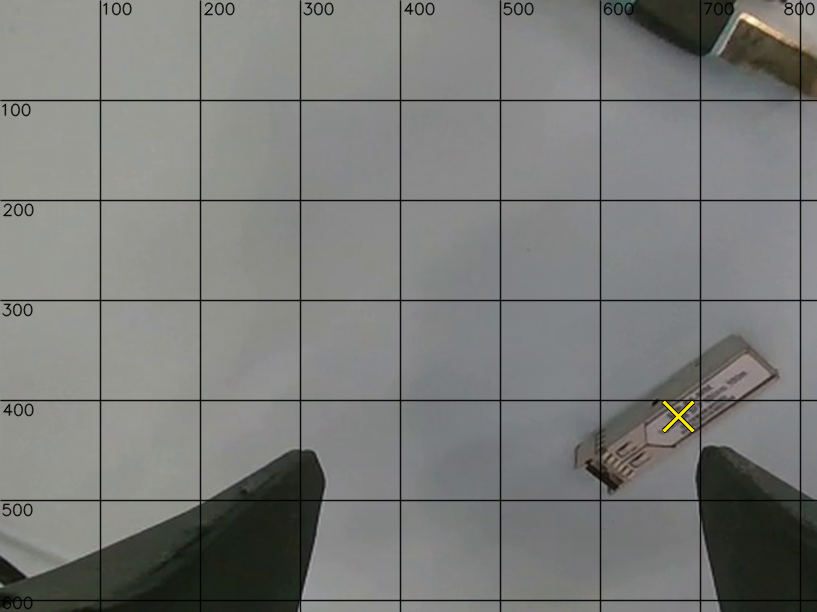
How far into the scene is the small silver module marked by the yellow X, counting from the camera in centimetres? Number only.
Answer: 18.7
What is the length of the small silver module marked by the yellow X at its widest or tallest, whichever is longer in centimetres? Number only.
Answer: 5.5
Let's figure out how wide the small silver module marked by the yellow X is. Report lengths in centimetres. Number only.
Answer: 1.6
